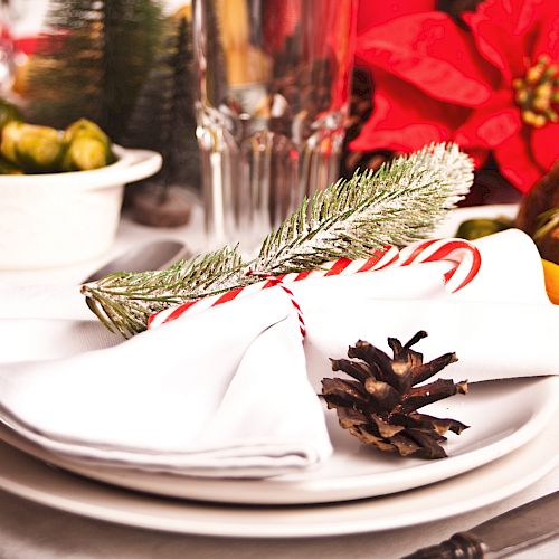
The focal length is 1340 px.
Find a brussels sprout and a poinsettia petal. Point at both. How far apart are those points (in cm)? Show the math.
Brussels sprout: at (86, 147), depth: about 68.6 cm
Poinsettia petal: at (429, 57), depth: about 70.6 cm
Offset across the image: about 18.4 cm
Depth offset = 70.6 - 68.6 = 2.0 cm
Straight-line distance = sqrt(offset across the image^2 + depth offset^2) = sqrt(18.4^2 + 2.0^2) = 18.5 cm
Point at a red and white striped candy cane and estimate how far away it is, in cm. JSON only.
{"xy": [349, 266], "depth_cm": 51.0}
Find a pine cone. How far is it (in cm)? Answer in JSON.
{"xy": [392, 398], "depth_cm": 44.1}
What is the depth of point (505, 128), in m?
0.704
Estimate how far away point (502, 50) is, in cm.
70.8
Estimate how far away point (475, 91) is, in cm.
70.5
